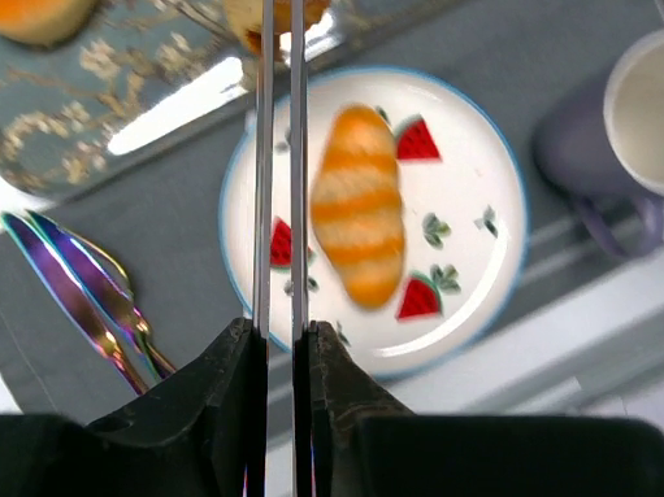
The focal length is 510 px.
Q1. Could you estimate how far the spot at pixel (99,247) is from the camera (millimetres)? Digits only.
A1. 341

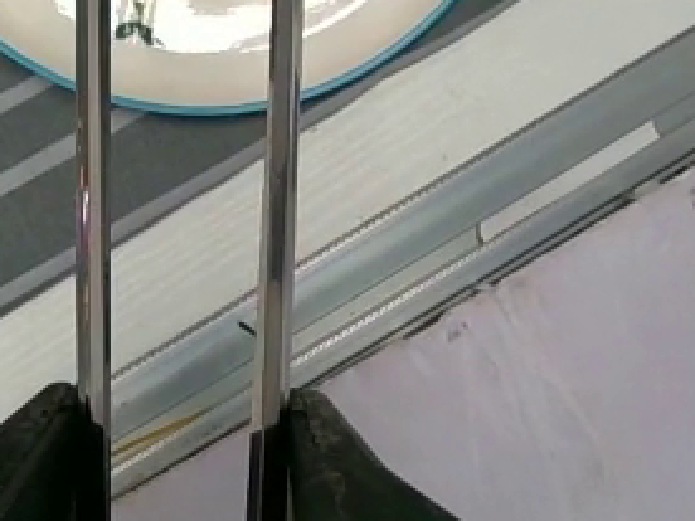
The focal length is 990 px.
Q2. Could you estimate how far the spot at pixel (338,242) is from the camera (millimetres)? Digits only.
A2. 339

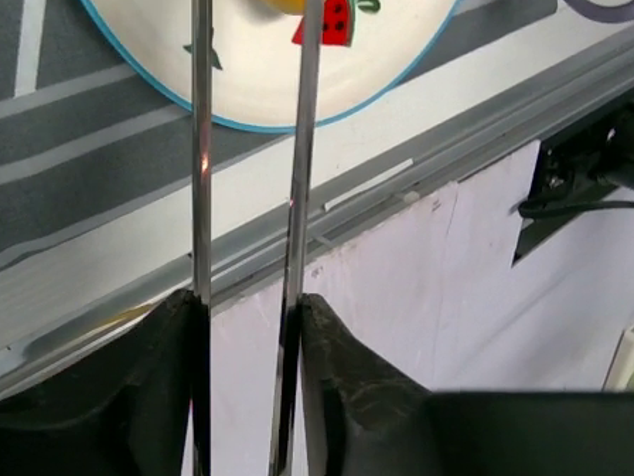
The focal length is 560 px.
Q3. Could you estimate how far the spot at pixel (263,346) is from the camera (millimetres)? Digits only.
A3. 319

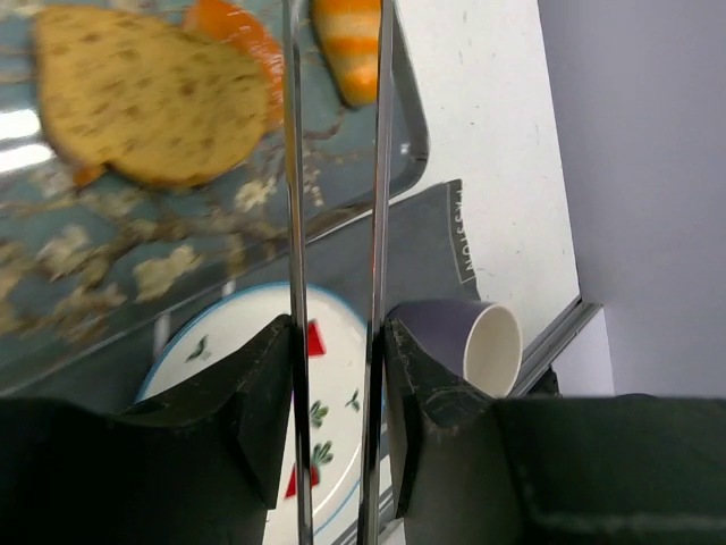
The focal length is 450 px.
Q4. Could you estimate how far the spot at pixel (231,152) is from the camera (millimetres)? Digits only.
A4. 250

